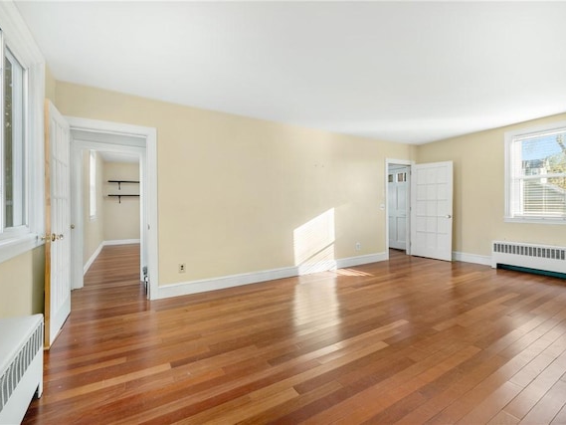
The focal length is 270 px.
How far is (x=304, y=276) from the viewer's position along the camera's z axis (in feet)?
14.6

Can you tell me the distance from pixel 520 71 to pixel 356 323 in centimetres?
298

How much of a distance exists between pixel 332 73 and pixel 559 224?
429 centimetres

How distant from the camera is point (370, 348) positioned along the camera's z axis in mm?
2197

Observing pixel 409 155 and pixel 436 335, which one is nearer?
pixel 436 335

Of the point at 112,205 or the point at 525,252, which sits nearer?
the point at 525,252

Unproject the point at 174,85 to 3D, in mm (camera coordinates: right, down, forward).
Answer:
(-1176, -1378, 2901)

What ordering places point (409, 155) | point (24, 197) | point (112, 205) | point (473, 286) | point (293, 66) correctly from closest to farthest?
point (24, 197) < point (293, 66) < point (473, 286) < point (409, 155) < point (112, 205)

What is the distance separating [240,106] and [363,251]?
3.54 meters

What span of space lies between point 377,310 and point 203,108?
327cm

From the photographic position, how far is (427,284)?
13.0 feet

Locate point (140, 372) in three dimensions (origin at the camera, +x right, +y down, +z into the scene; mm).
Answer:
(-982, 1103, 1839)

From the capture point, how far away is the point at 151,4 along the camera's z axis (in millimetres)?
1755

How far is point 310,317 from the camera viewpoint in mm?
2801

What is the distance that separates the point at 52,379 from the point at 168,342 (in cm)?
76

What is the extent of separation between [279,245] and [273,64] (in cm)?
259

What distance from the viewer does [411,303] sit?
10.5 ft

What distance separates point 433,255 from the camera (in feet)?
18.8

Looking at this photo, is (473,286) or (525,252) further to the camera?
(525,252)

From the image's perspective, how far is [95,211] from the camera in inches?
251

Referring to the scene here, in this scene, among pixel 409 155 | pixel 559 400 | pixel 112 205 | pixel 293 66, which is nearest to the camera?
pixel 559 400

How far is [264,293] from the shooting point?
3546mm

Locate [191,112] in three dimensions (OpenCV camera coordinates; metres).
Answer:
(-1.20, -1.30, 3.52)
